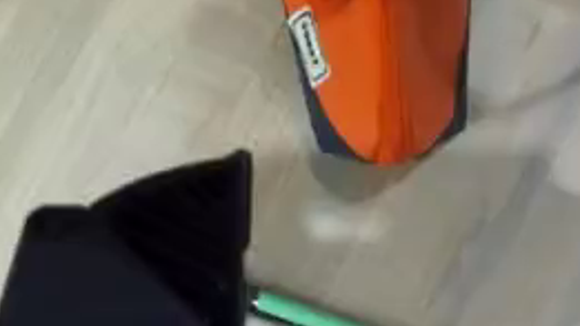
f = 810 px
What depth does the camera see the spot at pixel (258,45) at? 442 millimetres
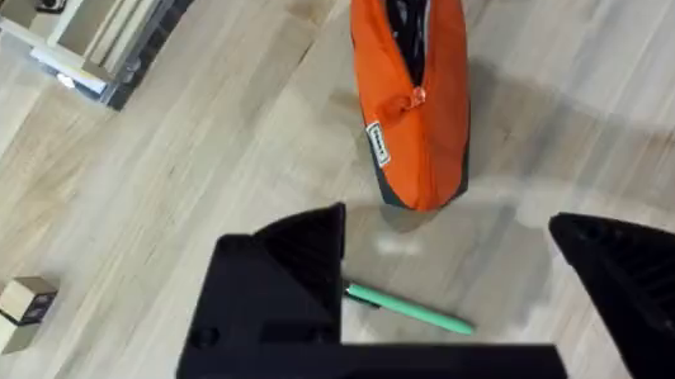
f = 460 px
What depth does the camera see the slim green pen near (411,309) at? 409 millimetres
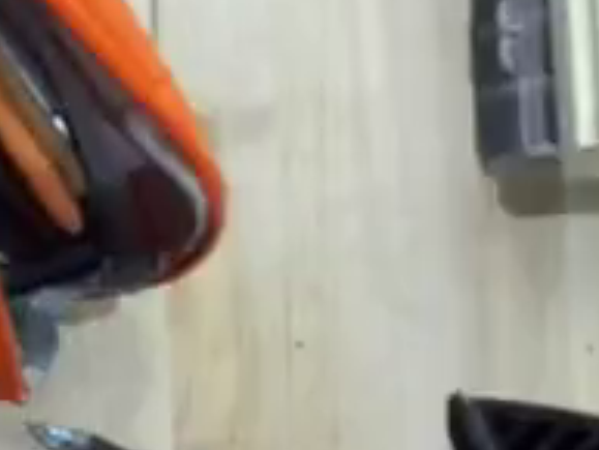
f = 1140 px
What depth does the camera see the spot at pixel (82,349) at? 353 millimetres
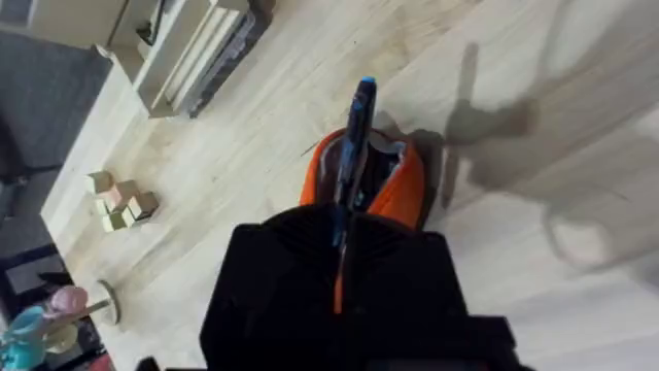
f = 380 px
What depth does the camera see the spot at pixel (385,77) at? 357 millimetres
